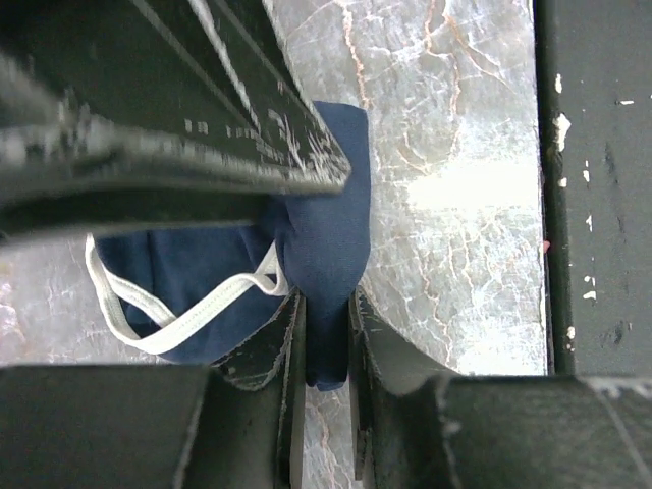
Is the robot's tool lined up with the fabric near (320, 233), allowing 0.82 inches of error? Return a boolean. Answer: false
